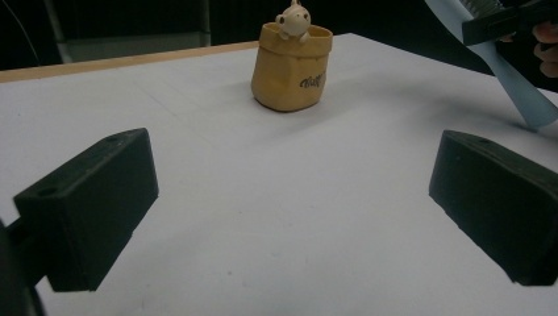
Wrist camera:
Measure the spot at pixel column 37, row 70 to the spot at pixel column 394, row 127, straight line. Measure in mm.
approx. 412 millimetres

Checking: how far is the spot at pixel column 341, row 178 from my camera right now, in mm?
approx. 227 millimetres

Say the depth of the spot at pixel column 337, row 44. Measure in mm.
approx. 583 millimetres

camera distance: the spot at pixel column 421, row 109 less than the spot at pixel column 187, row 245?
no

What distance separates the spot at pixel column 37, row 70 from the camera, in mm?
approx. 329 millimetres

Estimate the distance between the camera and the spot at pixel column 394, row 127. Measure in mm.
approx. 310 millimetres

